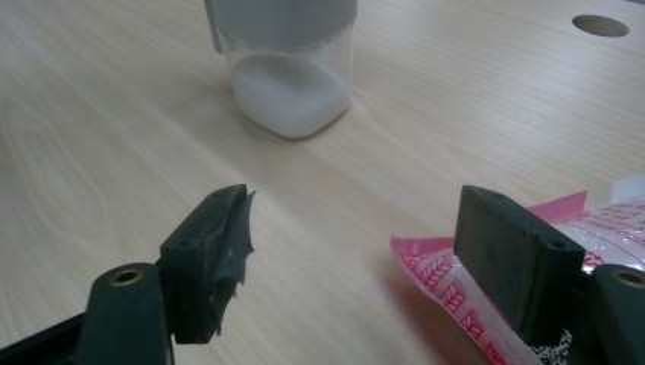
Determine whether the point at <233, 22> is positioned at a distance of less than 270 millimeters from the camera. (Y/N)
Y
Of the two, the point at <175, 178> and the point at <527, 26>, which is closest to the camera?
the point at <175, 178>
Check which of the point at <271, 260> and the point at <378, 149> is farther from the camera.
the point at <378, 149>
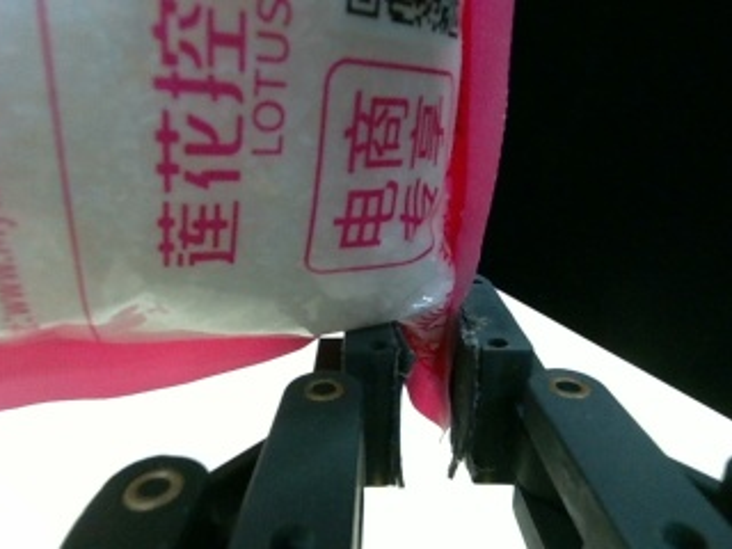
Determine whether the point at <131, 371> is positioned at a distance of less than 200 millimeters from the camera. (Y/N)
Y
Of the two, the point at <154, 28> and the point at <309, 319>, which is closest to the camera?
the point at <154, 28>
